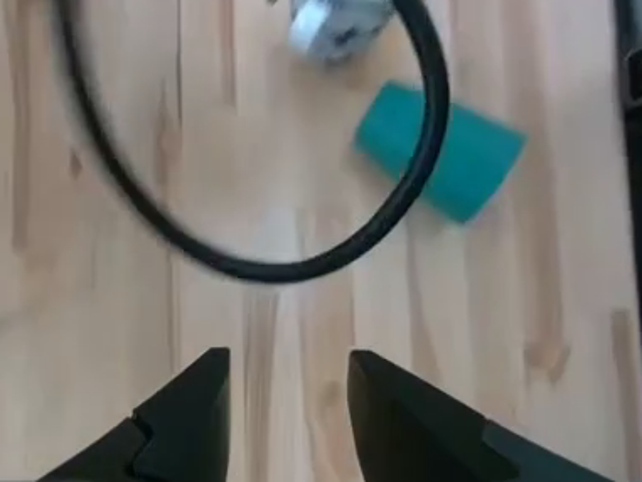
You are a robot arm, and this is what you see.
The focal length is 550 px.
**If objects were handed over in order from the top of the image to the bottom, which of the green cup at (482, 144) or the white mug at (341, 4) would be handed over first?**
The white mug

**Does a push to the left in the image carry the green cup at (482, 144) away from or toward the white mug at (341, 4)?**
Toward

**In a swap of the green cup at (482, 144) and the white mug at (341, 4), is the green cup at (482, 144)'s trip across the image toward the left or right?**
Left

